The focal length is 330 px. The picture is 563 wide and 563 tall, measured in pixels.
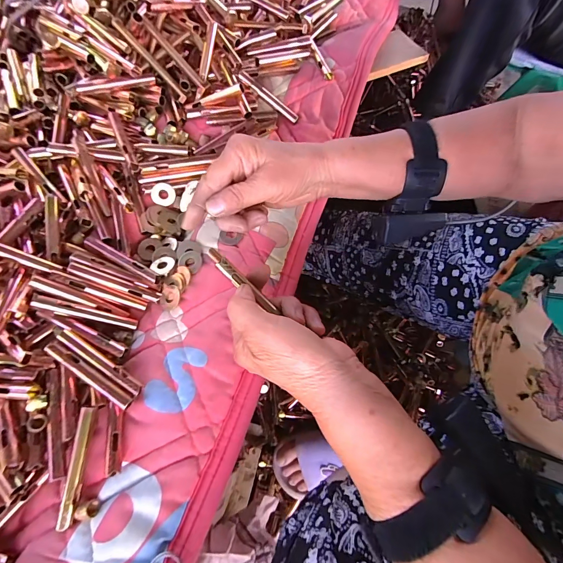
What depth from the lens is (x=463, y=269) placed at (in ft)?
1.367

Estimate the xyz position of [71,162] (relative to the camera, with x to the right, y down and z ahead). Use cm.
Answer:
(-22.9, -13.1, 36.5)

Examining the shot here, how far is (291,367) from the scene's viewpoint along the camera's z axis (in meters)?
0.214

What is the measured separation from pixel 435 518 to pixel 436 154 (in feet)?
0.865

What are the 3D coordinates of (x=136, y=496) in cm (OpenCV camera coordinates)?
(-11.0, 16.3, 25.5)

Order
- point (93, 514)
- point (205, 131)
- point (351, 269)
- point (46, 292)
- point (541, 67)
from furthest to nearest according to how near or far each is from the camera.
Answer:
1. point (541, 67)
2. point (351, 269)
3. point (205, 131)
4. point (46, 292)
5. point (93, 514)

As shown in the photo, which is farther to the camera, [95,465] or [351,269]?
[351,269]

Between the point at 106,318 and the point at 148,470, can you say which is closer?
the point at 148,470

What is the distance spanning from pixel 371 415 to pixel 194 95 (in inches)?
15.80

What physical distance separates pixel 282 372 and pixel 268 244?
0.158 meters

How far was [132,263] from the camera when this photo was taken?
0.319 meters

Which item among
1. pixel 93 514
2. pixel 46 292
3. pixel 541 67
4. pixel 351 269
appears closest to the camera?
pixel 93 514

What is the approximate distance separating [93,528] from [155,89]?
43.4cm

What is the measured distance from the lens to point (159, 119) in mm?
392

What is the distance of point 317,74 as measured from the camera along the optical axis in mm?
409

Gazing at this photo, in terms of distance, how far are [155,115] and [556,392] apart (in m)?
0.491

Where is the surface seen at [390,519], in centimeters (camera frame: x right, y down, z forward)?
(6.3, 13.7, 18.9)

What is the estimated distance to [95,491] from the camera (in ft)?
0.847

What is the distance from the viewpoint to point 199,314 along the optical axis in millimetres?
311

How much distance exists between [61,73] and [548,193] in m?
0.550

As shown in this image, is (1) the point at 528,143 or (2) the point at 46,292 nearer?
(1) the point at 528,143

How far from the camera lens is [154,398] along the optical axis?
0.917 ft

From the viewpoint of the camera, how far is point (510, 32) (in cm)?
50.4
